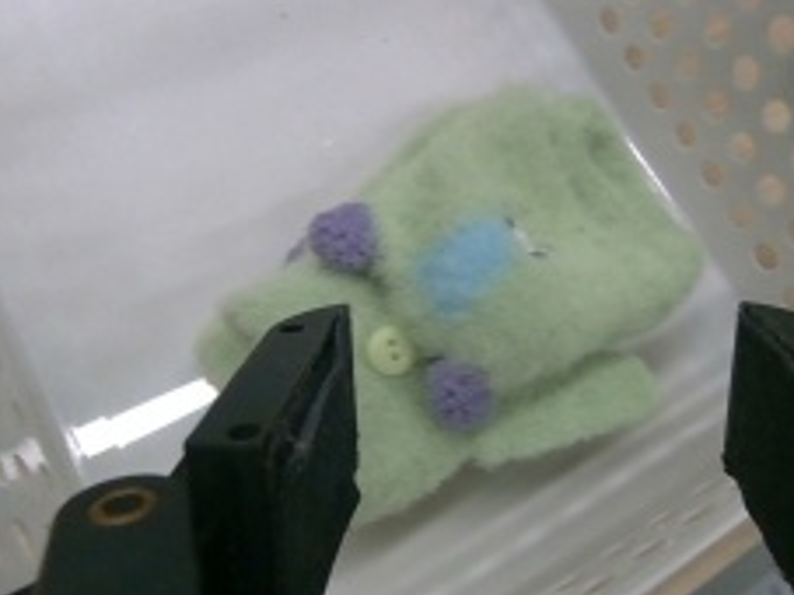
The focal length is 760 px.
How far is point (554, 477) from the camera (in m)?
0.209
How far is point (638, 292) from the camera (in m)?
0.179
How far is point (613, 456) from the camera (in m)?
0.215
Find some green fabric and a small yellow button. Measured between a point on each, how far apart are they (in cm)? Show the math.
Green fabric: at (526, 309), depth ≈ 16.7 cm
Small yellow button: at (390, 348), depth ≈ 17.0 cm
Difference across the image ≈ 3.1 cm
Depth difference = 17.0 − 16.7 = 0.3 cm
Total distance = √(difference across the image² + depth difference²) = √(3.1² + 0.3²) = 3.1 cm
